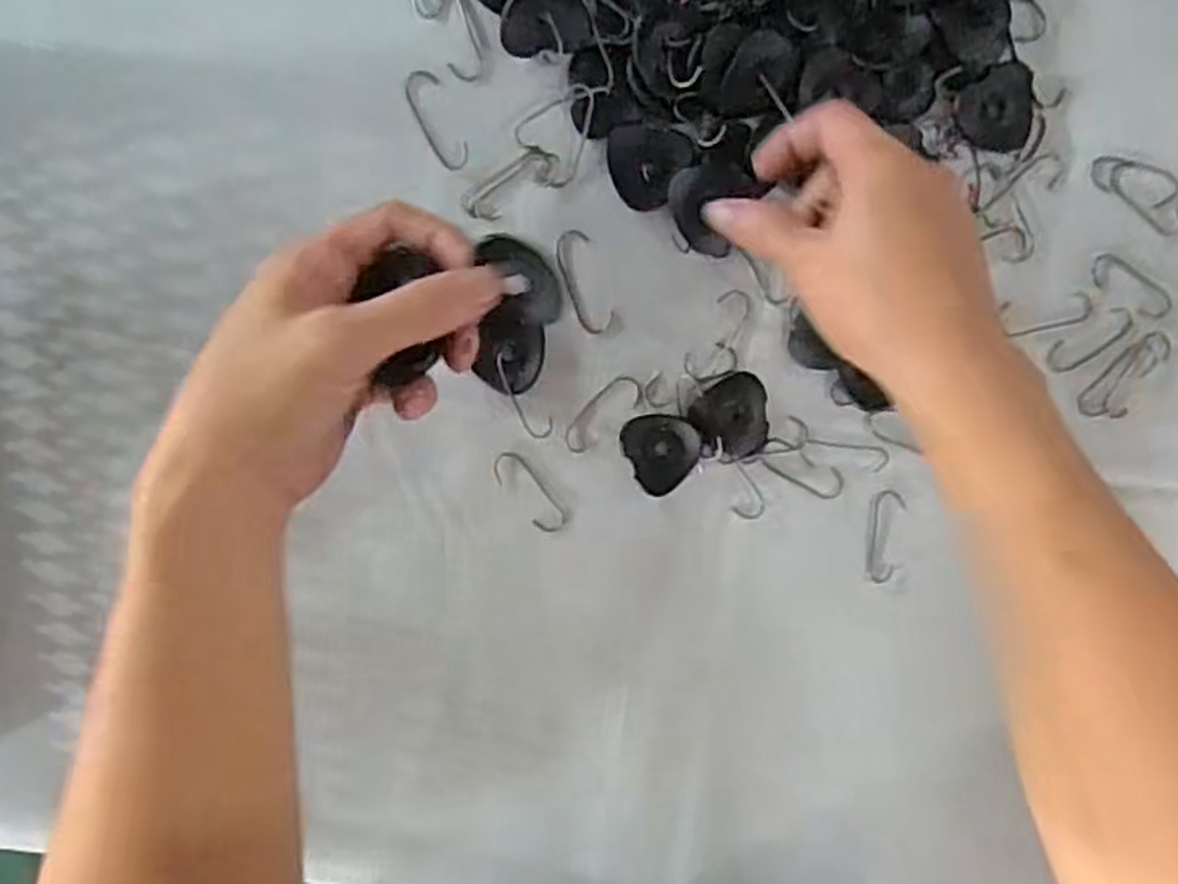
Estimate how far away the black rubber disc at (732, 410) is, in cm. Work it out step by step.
Endpoints: (731, 372), (731, 461)
Actual span ≈ 4.0 cm
Apparent span = 461 - 372 = 89 px
Focal length ≈ 910 px
Depth = focal length × actual span / apparent span = 910 × 4.0 / 89 = 40.9 cm
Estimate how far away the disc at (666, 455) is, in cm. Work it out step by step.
Endpoints: (619, 443), (703, 444)
Actual span ≈ 3.7 cm
Apparent span = √((703 - 619)² + (444 - 443)²) = 84 px
Depth = focal length × actual span / apparent span = 910 × 3.7 / 84 = 40.1 cm
